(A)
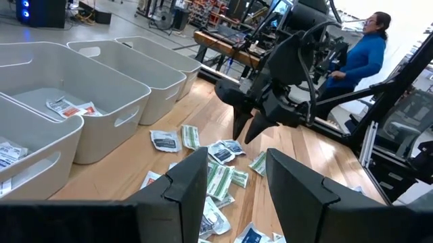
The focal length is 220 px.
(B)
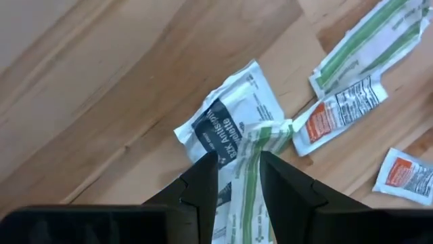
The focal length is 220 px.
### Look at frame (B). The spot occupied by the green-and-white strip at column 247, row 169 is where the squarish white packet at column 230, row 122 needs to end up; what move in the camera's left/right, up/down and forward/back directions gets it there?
0.4 in to the right, 1.0 in down and 0.4 in forward

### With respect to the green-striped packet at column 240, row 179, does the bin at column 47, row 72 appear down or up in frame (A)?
Up

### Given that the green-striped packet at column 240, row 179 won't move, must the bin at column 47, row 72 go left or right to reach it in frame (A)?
Right

